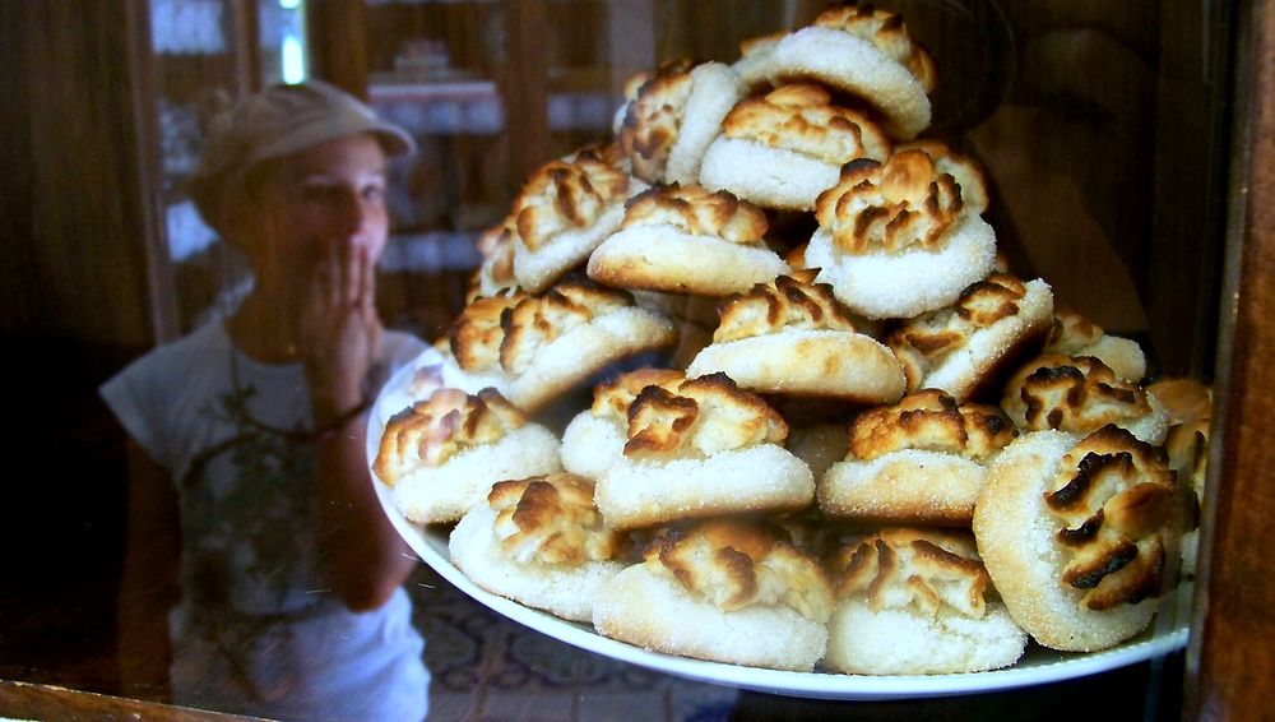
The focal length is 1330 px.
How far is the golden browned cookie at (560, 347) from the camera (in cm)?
51.3
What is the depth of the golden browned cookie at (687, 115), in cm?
53.2
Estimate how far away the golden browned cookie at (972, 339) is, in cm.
47.0
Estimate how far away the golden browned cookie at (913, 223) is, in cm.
47.6
